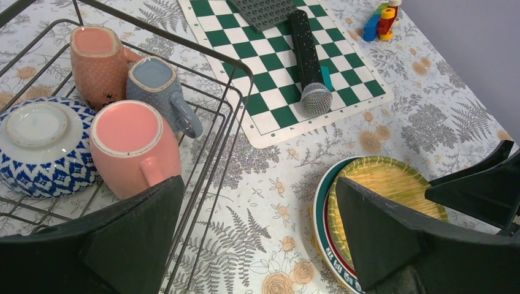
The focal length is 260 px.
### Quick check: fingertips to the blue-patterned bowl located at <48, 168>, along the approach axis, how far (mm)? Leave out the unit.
66

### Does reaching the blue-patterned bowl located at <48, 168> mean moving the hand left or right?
left

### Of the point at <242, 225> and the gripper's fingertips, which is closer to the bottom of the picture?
the point at <242, 225>

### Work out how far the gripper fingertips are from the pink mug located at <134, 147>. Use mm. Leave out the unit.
126

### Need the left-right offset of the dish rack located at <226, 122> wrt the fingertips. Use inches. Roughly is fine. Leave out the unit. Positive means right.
-2

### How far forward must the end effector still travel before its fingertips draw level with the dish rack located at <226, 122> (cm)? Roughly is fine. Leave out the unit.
20

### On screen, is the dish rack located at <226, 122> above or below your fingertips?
above

